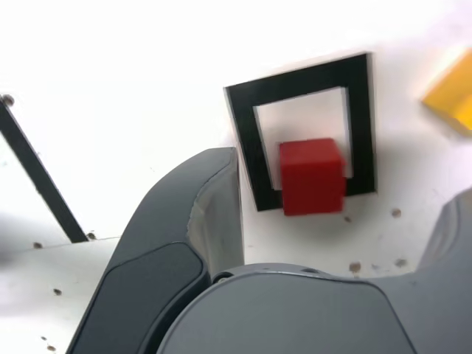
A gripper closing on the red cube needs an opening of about 3.9 centimetres.
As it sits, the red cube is 3.7 centimetres tall.
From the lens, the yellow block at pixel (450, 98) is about 17.2 centimetres away.
